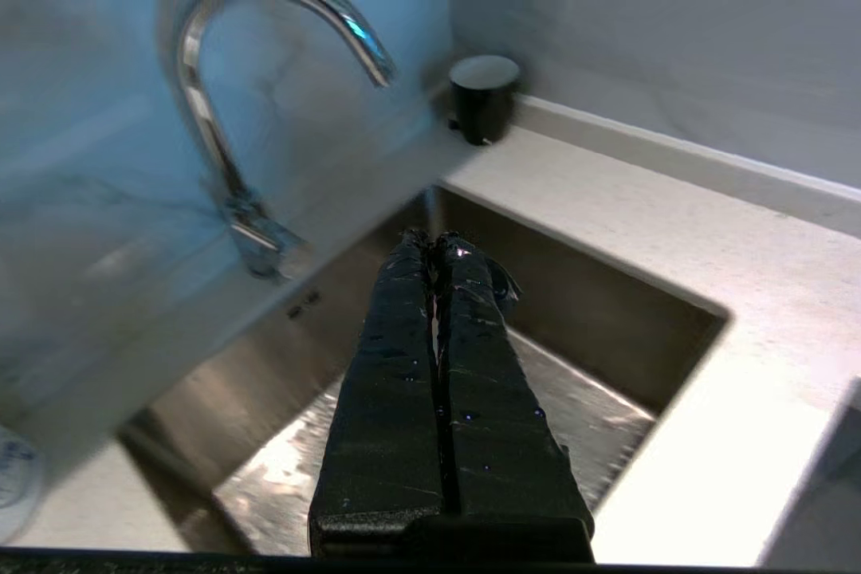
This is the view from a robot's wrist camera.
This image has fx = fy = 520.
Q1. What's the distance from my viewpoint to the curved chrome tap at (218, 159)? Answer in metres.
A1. 0.550

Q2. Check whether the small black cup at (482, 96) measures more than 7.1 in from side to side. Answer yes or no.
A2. no

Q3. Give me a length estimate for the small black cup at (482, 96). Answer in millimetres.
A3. 118

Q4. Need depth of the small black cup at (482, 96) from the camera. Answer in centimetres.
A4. 67.8

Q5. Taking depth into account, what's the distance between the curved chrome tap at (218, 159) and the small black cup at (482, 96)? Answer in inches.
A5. 13.9

